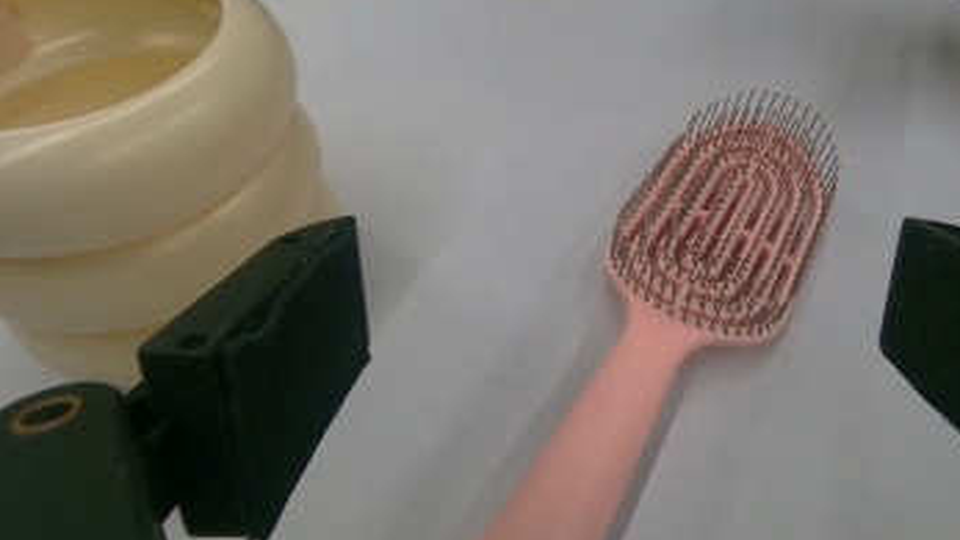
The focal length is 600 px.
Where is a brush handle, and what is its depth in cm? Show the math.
Location: (551, 524)
Edge pixels: (557, 433), (628, 481)
Size in pixels = √((628 - 557)² + (481 - 433)²) = 86 px
Actual size ≈ 2.4 cm
Distance from the camera = focal length · actual size / size in pixels = 600 · 2.4 / 86 = 16.7 cm
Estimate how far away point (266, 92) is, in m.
0.16
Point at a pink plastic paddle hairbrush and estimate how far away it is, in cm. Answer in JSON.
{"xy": [723, 217], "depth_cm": 24.4}
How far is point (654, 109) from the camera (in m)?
0.31
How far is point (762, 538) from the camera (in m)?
0.18
